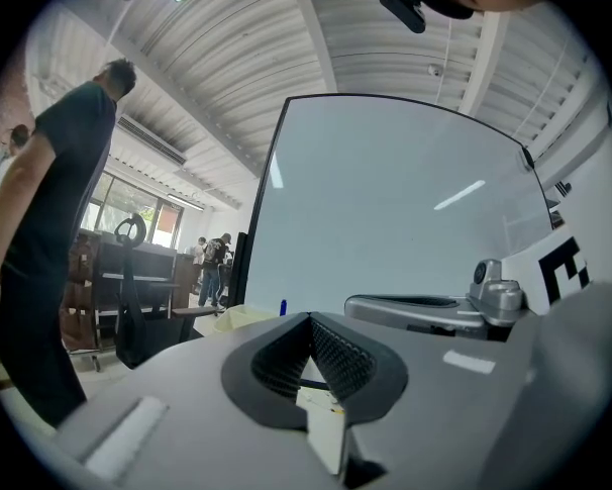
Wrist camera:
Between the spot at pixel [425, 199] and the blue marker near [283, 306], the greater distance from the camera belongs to the spot at pixel [425, 199].
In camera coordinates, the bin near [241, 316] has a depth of 26.8 cm.
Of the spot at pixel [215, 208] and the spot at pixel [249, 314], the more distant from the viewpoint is the spot at pixel [215, 208].
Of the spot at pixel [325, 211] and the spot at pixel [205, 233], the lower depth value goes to the spot at pixel [325, 211].
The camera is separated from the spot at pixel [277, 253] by 33.3 cm.
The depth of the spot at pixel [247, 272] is 33.4 cm.
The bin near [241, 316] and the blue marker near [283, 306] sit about 9.4 cm from each other.
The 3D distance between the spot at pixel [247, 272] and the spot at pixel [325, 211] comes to 22.4 cm.
